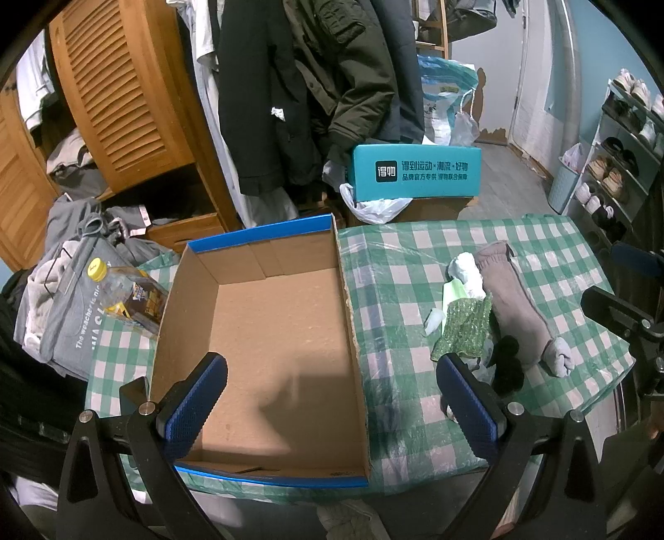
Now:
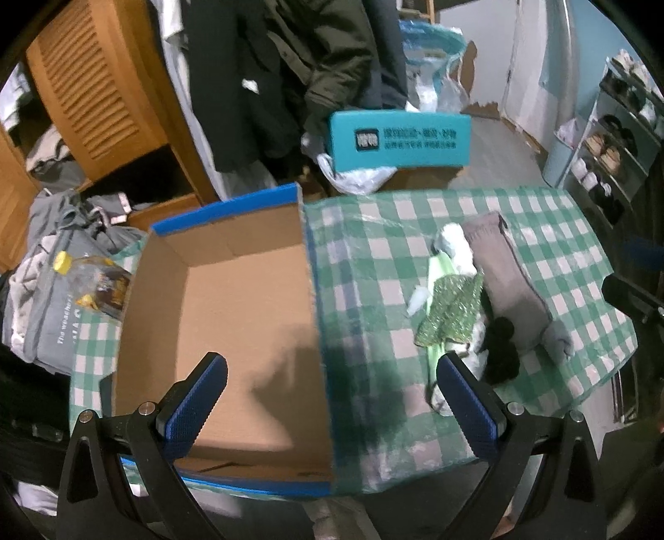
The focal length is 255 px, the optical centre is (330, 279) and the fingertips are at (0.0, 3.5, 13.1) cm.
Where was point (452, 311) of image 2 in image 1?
[465, 330]
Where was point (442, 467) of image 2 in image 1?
[456, 469]
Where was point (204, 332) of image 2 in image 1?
[234, 345]
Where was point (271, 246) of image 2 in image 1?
[302, 269]
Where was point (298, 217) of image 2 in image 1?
[333, 244]
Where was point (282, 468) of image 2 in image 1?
[312, 470]
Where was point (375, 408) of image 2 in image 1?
[396, 416]
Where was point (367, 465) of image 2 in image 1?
[388, 467]
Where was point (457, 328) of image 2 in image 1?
[469, 344]
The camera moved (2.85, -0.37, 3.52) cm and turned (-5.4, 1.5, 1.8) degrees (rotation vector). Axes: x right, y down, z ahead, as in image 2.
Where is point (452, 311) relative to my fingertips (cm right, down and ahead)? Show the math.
Same point in image 1: (465, 330)
Lens distortion: too large to triangulate
Estimated depth ≈ 26.2 cm
Right of the camera ≈ 13.8 cm
Down from the camera ≈ 3.5 cm
Offset = (right, down, depth) - fingertips = (13.8, 3.5, 26.2) - (0.0, 3.5, 13.1) = (13.8, 0.0, 13.1) cm
Between the fingers? no
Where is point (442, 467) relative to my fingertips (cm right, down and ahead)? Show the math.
Same point in image 1: (456, 469)
Lens distortion: too large to triangulate
Estimated depth ≈ 19.5 cm
Right of the camera ≈ 11.8 cm
Down from the camera ≈ 19.8 cm
Offset = (right, down, depth) - fingertips = (11.8, 19.8, 19.5) - (0.0, 3.5, 13.1) = (11.8, 16.3, 6.4) cm
Between the fingers? no
